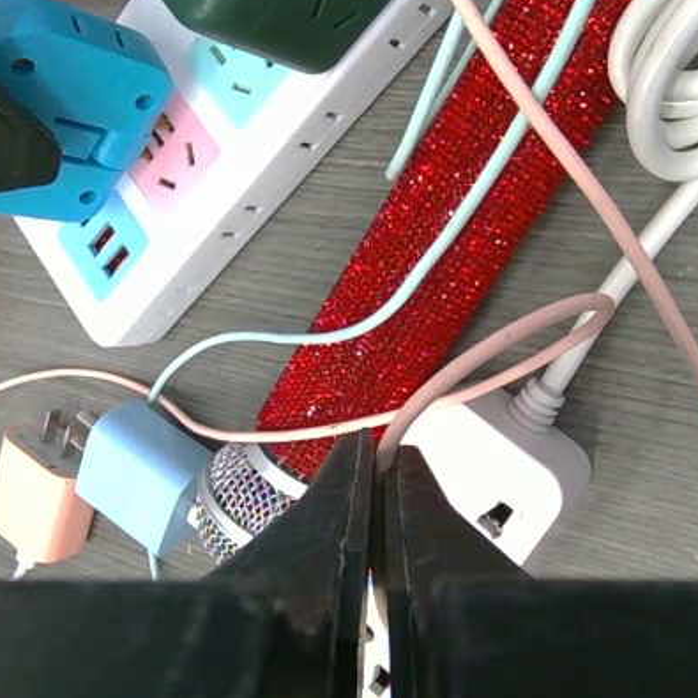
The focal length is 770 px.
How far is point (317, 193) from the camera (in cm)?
26.2
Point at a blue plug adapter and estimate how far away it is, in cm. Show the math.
Location: (144, 465)
Edge pixels: (110, 519), (181, 430)
Span in the image = sqrt((181 - 110)^2 + (519 - 430)^2) = 114 px
Real span: about 4.2 cm
Distance = focal length * real span / span in the image = 770 * 4.2 / 114 = 28.4 cm
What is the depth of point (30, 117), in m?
0.195
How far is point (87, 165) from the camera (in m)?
0.236
